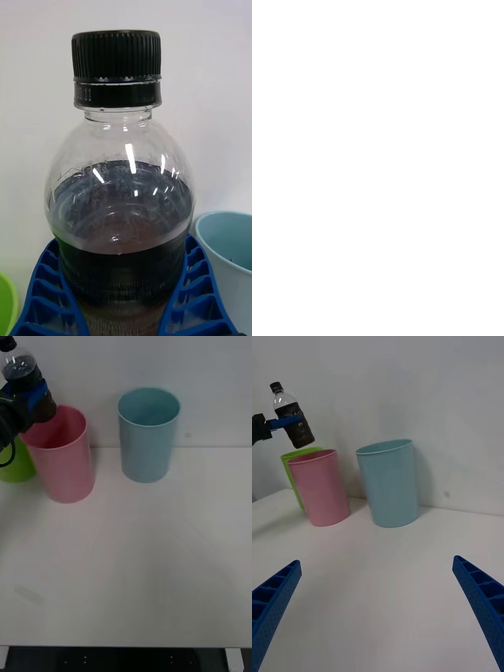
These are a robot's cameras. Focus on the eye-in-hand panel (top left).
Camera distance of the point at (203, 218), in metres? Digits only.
0.383
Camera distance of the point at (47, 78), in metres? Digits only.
0.241
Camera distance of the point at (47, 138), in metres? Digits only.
0.258
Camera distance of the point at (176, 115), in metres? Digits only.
0.313
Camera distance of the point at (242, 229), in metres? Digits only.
0.402
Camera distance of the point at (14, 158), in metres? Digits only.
0.251
